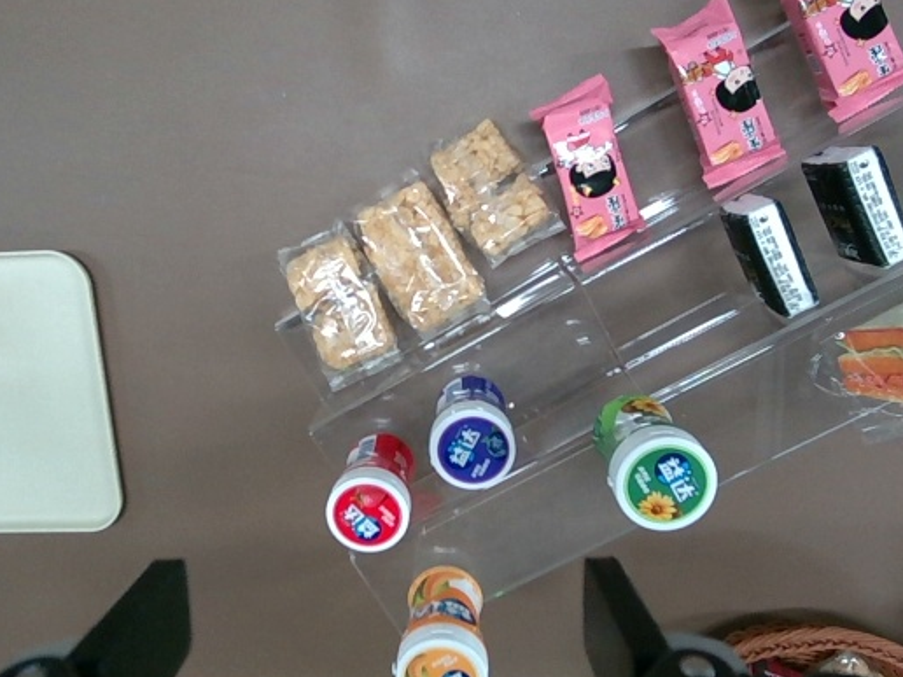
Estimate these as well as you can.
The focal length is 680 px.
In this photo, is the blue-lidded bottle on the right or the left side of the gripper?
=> right
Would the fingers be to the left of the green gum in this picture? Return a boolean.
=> True
